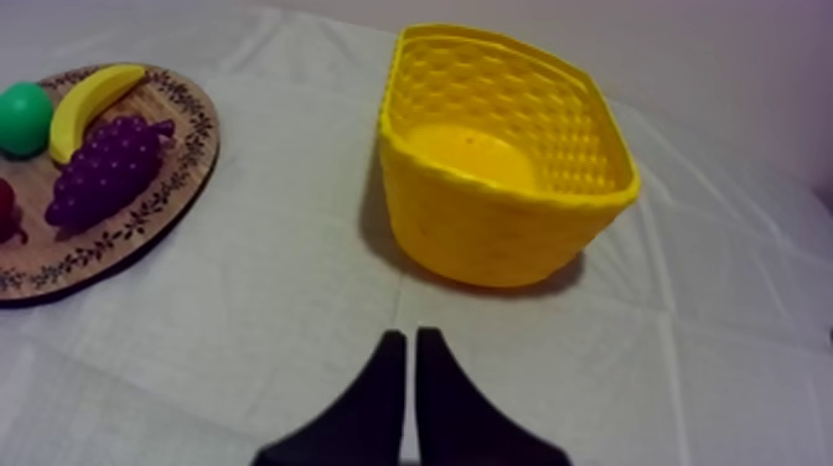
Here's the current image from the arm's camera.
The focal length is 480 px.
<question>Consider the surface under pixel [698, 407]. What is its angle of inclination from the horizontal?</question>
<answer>0 degrees</answer>
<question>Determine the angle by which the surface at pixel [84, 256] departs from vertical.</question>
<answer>86 degrees</answer>
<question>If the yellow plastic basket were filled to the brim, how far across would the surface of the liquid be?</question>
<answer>21.5 centimeters</answer>
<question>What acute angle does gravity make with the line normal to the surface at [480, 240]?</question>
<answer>83 degrees</answer>
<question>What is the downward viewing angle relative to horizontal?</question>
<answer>46 degrees</answer>
